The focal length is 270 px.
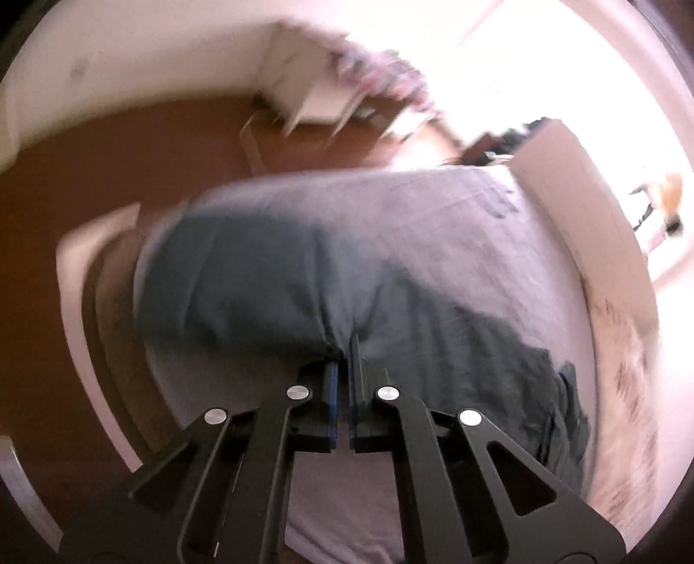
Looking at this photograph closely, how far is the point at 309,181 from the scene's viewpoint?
0.997 ft

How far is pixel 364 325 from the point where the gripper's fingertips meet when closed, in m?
0.09

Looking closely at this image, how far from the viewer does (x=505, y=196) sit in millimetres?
869

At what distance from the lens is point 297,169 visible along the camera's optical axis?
1.10 meters

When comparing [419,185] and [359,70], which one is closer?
[419,185]

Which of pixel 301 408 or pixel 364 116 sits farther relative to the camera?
pixel 364 116

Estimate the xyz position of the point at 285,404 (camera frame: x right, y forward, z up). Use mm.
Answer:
(-18, 74, -38)

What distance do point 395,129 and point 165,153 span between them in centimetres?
159.5

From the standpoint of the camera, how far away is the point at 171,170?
757 millimetres

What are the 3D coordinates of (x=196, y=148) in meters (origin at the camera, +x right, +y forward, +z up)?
(-0.602, 0.856, 0.527)

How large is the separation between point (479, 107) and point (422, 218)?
292.9 centimetres

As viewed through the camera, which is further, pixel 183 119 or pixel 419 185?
pixel 183 119

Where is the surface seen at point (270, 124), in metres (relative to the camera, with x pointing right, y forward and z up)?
(-0.386, 1.165, 0.794)

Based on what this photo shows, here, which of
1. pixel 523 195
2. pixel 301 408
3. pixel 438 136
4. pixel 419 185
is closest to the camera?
pixel 301 408

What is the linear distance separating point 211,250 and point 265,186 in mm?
116

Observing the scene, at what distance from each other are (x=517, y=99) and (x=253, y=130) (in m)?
2.70

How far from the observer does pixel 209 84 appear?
0.95 m

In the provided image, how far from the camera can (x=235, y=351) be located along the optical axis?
0.16 m

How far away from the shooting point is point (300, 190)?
0.28 meters

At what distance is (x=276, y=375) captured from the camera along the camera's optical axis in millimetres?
164

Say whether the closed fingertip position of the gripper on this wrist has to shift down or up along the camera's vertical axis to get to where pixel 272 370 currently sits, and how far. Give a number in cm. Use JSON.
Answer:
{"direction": "down", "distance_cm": 2.6}

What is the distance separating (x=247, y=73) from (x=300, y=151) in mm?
575

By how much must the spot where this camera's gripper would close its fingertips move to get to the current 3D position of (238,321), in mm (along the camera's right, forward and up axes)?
(-68, 28, 8)

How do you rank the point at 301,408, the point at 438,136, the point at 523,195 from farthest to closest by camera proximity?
the point at 438,136 → the point at 523,195 → the point at 301,408

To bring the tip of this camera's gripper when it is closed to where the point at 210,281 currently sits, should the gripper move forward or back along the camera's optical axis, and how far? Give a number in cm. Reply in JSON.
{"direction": "forward", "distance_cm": 3.5}

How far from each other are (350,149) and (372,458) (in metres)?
1.55

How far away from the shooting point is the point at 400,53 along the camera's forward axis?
4.626ft
